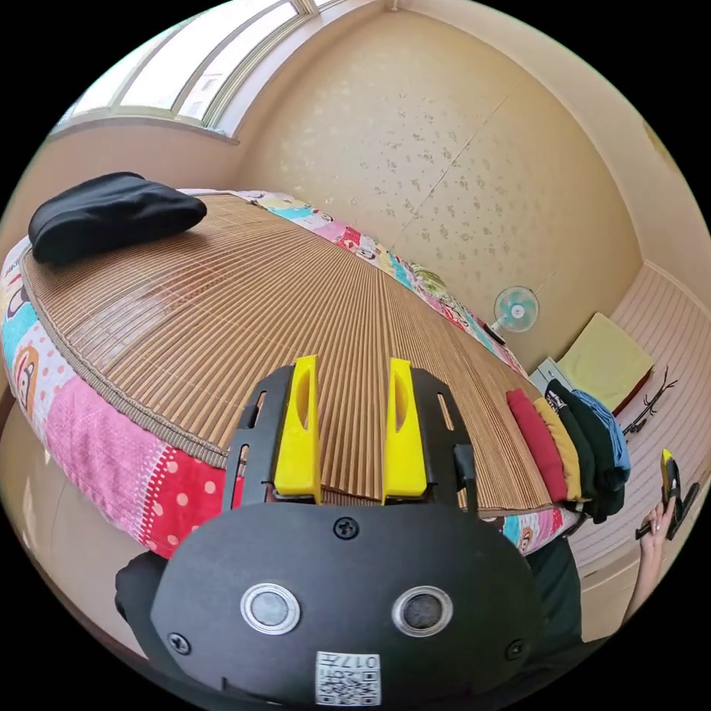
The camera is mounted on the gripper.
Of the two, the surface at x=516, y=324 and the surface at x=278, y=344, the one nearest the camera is the surface at x=278, y=344.
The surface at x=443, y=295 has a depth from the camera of 1.35 meters.
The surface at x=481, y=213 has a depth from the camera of 1.34 meters.
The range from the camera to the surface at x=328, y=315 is 0.39 meters.
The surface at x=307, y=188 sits 1.37 meters from the camera.
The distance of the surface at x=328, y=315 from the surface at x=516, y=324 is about 1.81 meters.
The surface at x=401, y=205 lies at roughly 1.41 meters from the camera.
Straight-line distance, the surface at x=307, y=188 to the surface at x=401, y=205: 0.75 meters.
